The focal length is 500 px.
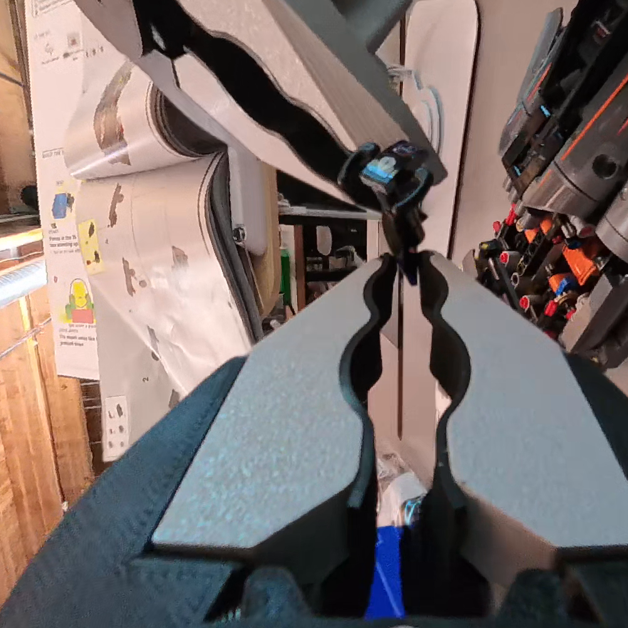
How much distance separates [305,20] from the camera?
12.9 cm

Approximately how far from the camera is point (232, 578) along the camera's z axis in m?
0.064

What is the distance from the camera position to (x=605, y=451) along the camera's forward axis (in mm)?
68

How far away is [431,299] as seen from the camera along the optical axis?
0.124 m

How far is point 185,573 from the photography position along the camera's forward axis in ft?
0.213
